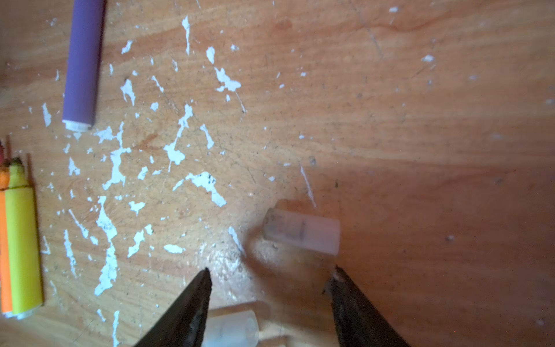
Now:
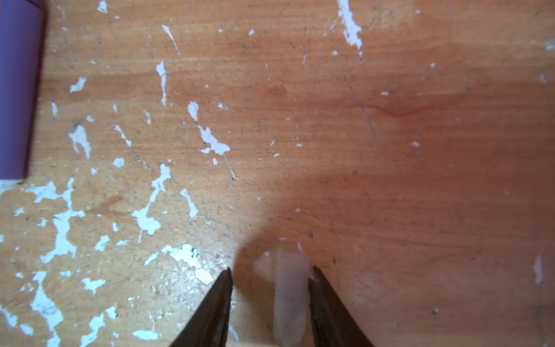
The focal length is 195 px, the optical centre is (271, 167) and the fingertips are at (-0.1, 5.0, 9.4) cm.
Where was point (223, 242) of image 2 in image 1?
[234, 169]
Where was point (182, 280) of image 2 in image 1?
[201, 203]
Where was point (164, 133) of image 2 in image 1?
[187, 77]
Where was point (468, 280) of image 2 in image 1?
[492, 204]
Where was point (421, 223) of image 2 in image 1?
[434, 143]
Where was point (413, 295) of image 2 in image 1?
[422, 220]
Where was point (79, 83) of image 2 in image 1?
[127, 45]
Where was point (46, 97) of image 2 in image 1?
[106, 60]
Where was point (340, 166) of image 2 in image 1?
[344, 90]
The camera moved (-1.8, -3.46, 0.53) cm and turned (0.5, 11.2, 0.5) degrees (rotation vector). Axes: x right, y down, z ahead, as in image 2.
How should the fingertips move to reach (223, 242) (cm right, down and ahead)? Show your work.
Same point in image 1: (234, 169)
Lens distortion: small
With the camera's turn undone = (234, 169) rotated by (-0.5, -11.2, -0.5) degrees = (192, 171)
Shift in y = 171 − 242 = -71 px
Pixels from centre = 171 − 167 = 4 px
Depth = (focal length × move down − pixels from centre × move ahead) / shift = (195 × (-3.46) − 4 × 0.53) / (-71) = (-674.7 − 2.12) / (-71) = -676.82 / (-71) = 9.5 cm
Right of the camera ≈ -2.3 cm
Down from the camera ≈ 3.4 cm
Offset = (right, down, depth) − fingertips = (-2.3, 3.4, 9.5) − (-0.1, 5.0, 9.4) = (-2.2, -1.6, 0.1) cm
Between the fingers? maybe
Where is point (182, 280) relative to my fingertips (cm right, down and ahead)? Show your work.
Same point in image 1: (201, 203)
Lens distortion: small
With the camera's turn undone = (201, 203) rotated by (-0.5, -11.2, -0.5) degrees = (154, 209)
Shift in y = 209 − 280 = -71 px
Pixels from centre = 209 − 167 = 42 px
Depth = (focal length × move down − pixels from centre × move ahead) / shift = (195 × (-3.46) − 42 × 0.53) / (-71) = (-674.7 − 22.26) / (-71) = -696.96 / (-71) = 9.8 cm
Right of the camera ≈ -4.5 cm
Down from the camera ≈ 5.3 cm
Offset = (right, down, depth) − fingertips = (-4.5, 5.3, 9.8) − (-0.1, 5.0, 9.4) = (-4.4, 0.3, 0.4) cm
Between the fingers? maybe
